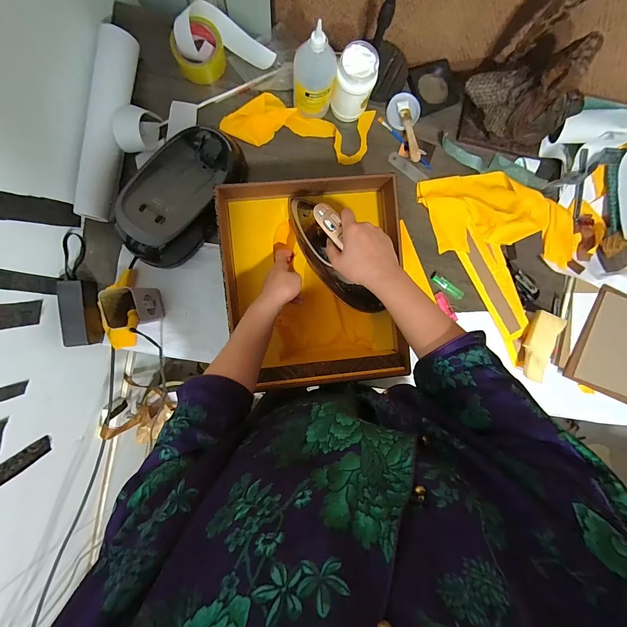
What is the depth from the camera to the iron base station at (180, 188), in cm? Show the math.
Edges: (233, 139), (131, 252)
Real size parallel to the image plane: about 30.3 cm
Size in pixels = sqrt((233 - 131)^2 + (252 - 139)^2) = 152 px
Focal length: about 300 px
Depth = focal length * real size / size in pixels = 300 * 30.3 / 152 = 59.8 cm
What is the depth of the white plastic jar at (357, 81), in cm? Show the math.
Edges: (363, 40), (348, 122)
Real size parallel to the image plane: about 16.4 cm
Size in pixels = sqrt((363 - 348)^2 + (122 - 40)^2) = 83 px
Depth = focal length * real size / size in pixels = 300 * 16.4 / 83 = 59.3 cm
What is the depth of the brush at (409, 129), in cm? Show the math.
Edges: (402, 102), (417, 162)
Real size parallel to the image plane: about 13.6 cm
Size in pixels = sqrt((417 - 402)^2 + (162 - 102)^2) = 62 px
Depth = focal length * real size / size in pixels = 300 * 13.6 / 62 = 65.8 cm
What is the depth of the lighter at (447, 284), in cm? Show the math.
Edges: (431, 274), (462, 298)
Real size parallel to the image plane: about 9.0 cm
Size in pixels = sqrt((462 - 431)^2 + (298 - 274)^2) = 39 px
Depth = focal length * real size / size in pixels = 300 * 9.0 / 39 = 69.2 cm
